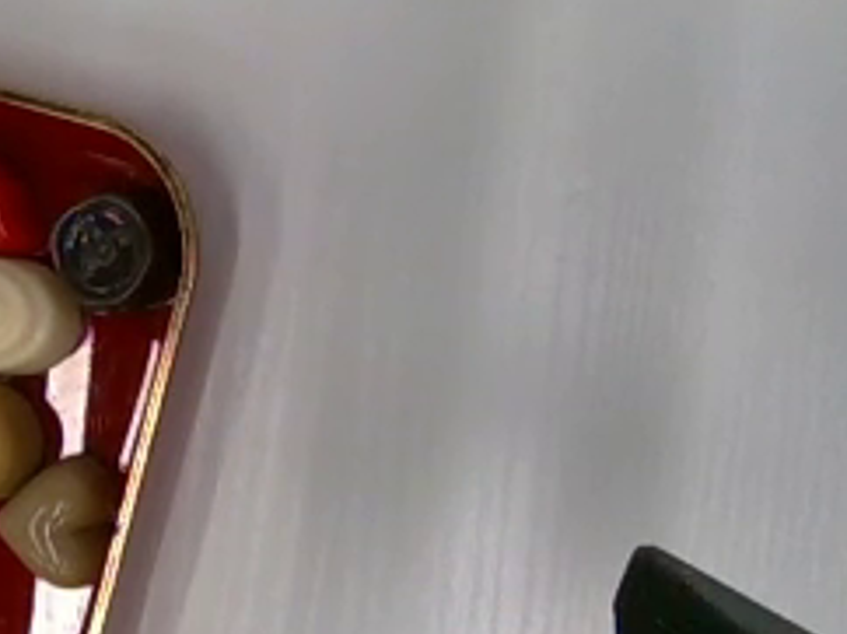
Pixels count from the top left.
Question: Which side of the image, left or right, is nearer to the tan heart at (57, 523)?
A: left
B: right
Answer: A: left

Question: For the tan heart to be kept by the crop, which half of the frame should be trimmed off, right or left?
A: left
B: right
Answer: B: right

